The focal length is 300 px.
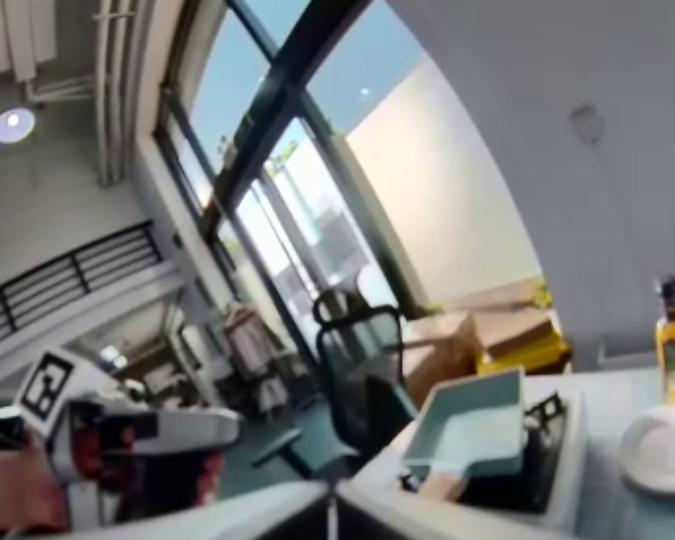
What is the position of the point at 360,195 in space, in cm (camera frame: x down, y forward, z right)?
(-47.3, 190.2, 14.1)

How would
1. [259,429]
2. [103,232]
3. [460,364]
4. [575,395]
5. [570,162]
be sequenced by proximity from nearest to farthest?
[575,395]
[570,162]
[460,364]
[259,429]
[103,232]

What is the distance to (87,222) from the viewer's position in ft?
13.98

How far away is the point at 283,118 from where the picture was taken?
84.92 inches

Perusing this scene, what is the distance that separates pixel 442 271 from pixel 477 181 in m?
0.55

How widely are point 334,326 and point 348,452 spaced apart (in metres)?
0.56

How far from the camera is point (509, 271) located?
4.693 feet

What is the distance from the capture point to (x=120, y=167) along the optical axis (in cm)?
460.7

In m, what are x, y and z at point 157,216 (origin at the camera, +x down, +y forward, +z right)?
(-0.947, 4.383, -2.828)

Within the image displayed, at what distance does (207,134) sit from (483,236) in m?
3.23

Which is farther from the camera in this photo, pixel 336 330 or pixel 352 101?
pixel 352 101

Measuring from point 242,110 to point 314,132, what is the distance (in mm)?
1155

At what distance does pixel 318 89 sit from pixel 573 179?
1.62 meters

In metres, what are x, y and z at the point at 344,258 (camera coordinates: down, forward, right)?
(-0.091, 2.262, 0.052)

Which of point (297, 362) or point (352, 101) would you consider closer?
point (352, 101)

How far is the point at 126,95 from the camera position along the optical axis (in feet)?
10.99

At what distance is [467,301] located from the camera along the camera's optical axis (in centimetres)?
165.0

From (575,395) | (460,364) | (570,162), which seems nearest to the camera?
(575,395)

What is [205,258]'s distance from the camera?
393.8 centimetres

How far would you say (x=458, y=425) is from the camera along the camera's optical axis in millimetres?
388

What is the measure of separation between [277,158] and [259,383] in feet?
8.31

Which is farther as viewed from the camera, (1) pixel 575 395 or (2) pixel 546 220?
(2) pixel 546 220

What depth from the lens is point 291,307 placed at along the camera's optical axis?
10.186ft
